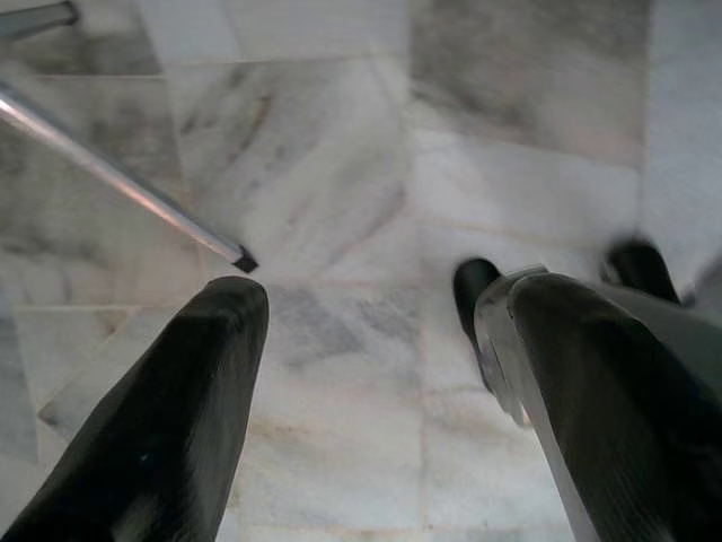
Q1. Less than 41 cm between the lens and pixel (589, 20)?
A1. nope

Q2. i need the depth for pixel (378, 472)
A2. Roughly 65.5 cm.

Q3. Next: pixel (416, 33) or pixel (588, 288), which is closer to the camera?
A3. It looks like pixel (588, 288) is nearer.

Q4. Range to pixel (688, 242)?
A4. It's about 59.8 cm away.

Q5. Is the gap between the camera and pixel (226, 189) smaller than 40 cm?
A5. nope

